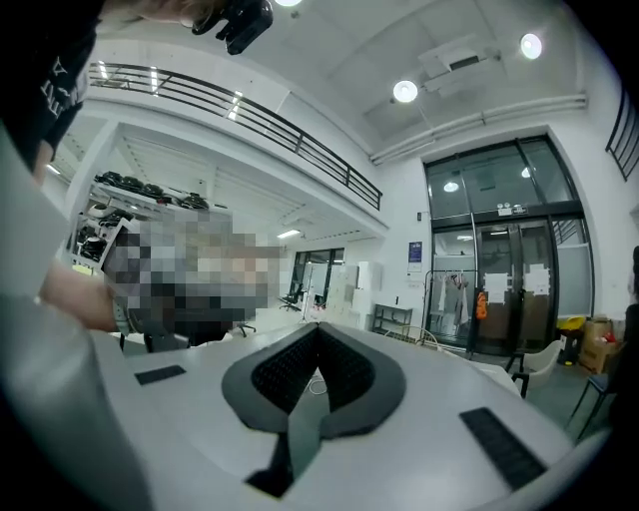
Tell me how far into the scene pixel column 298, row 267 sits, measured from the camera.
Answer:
256.3 in
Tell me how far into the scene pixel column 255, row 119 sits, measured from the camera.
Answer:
78.5 in
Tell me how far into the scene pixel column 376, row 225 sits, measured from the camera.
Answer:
128.9 in
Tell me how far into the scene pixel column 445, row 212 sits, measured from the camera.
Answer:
109.3 in
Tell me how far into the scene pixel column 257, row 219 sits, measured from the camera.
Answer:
146.7 in
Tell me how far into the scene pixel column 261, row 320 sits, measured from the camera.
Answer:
145.4 in
